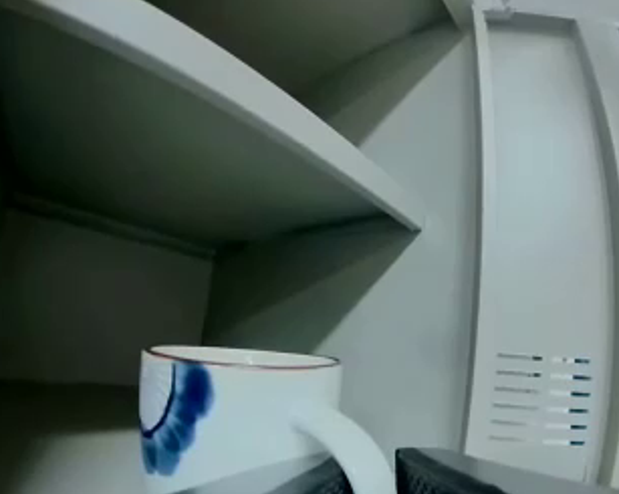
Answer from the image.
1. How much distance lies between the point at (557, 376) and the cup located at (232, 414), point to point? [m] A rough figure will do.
0.19
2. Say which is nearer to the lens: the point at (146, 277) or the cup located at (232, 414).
cup located at (232, 414)
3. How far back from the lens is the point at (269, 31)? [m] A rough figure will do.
0.34
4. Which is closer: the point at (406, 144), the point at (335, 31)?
point at (406, 144)
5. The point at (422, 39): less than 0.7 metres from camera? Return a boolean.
true
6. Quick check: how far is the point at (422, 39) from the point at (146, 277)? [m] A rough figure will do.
0.44
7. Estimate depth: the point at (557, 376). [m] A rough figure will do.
0.14
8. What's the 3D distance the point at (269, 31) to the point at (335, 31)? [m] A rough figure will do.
0.08
